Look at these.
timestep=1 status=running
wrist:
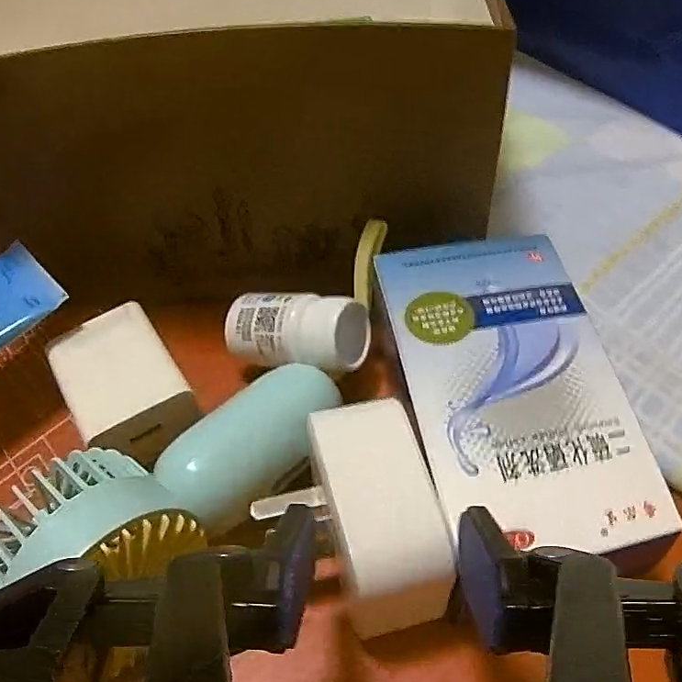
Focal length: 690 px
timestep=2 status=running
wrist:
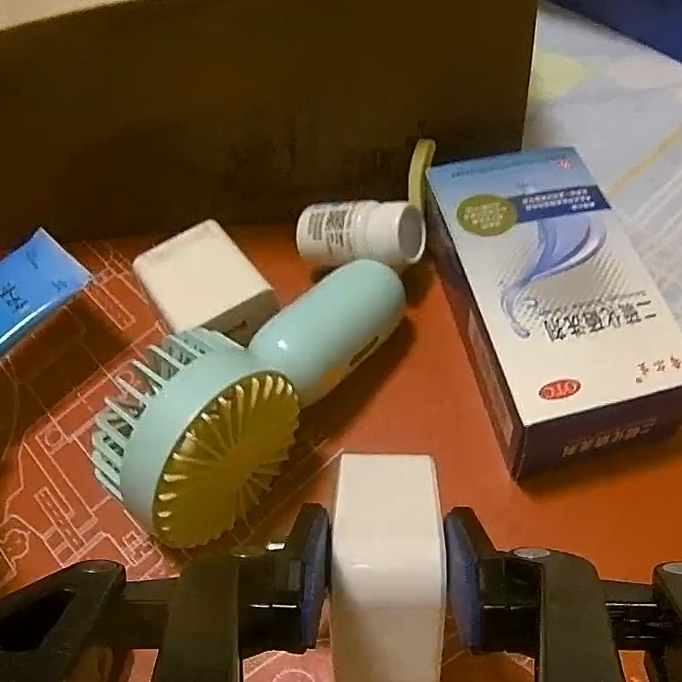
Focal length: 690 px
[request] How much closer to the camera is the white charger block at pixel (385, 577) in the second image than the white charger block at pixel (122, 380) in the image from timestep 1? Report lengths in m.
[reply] 0.102
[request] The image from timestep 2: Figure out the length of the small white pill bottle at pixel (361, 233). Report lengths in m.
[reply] 0.053
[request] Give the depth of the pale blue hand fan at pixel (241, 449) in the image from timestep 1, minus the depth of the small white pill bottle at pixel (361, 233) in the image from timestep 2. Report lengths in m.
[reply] -0.066
